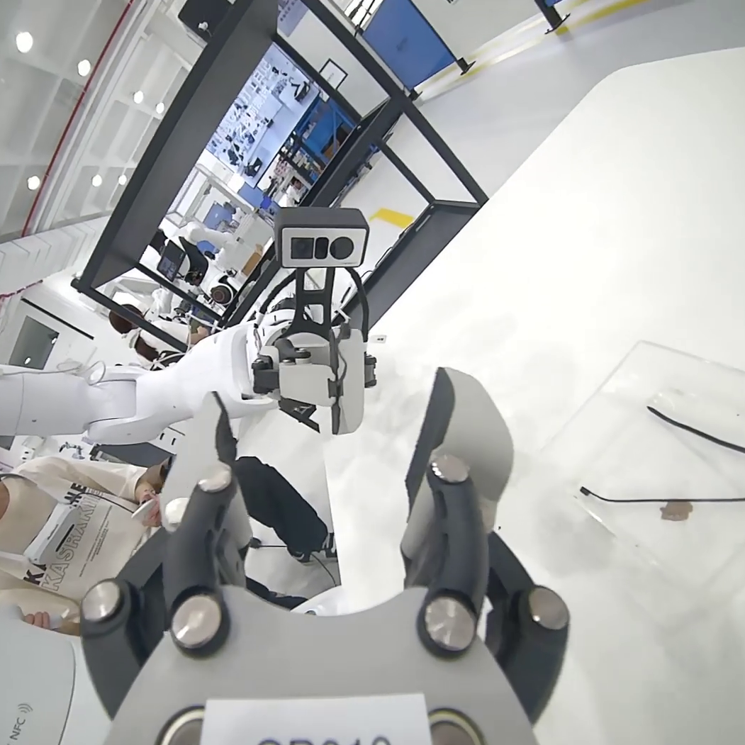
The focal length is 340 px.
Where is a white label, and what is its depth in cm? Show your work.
Position in the image: (354, 721)
Opposite edges: (205, 721), (427, 721)
Size in pixels = 427 - 205 = 222 px
Physical size ≈ 3.3 cm
Distance from the camera = focal length * physical size / size in pixels = 340 * 3.3 / 222 = 5.1 cm
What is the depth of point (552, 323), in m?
0.280
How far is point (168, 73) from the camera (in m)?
3.764
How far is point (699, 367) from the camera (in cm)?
18.5
